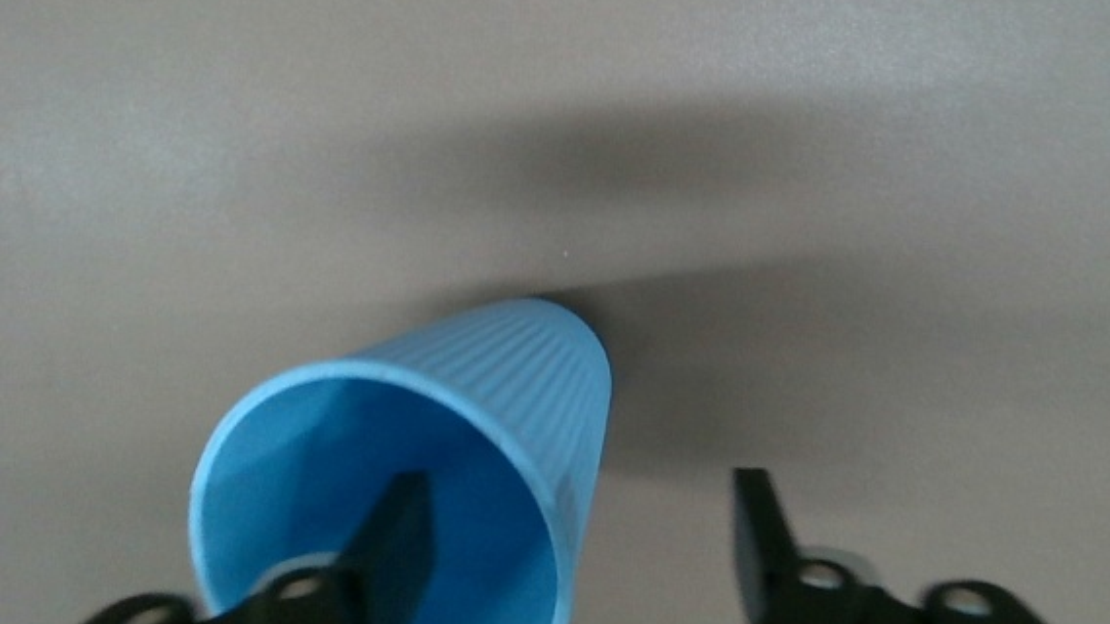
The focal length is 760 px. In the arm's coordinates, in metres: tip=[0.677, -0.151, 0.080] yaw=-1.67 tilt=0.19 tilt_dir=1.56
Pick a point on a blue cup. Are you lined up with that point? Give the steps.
Blue cup: at (489, 400)
Where the gripper would land: (580, 501)
Error right in the picture ≈ -0.017 m
Error up in the picture ≈ 0.025 m
Picture right, in the arm's axes = (cos(yaw), sin(yaw)) = (cos(-1.67), sin(-1.67)) = (-0.099, -0.995)
Picture up, in the arm's axes = (-sin(yaw), cos(yaw)) = (0.995, -0.099)
Move = error right × picture right + error up × picture up = -0.017 × (-0.099, -0.995) + 0.025 × (0.995, -0.099) = (0.027, 0.014) m
New position = tip + move = (0.677, -0.151) + (0.027, 0.014) = (0.704, -0.137) m
Length of the move = √(0.027² + 0.014²) = 0.030 m
Lined up (within 0.02 m)? 0.030 ≥ 0.02, so no
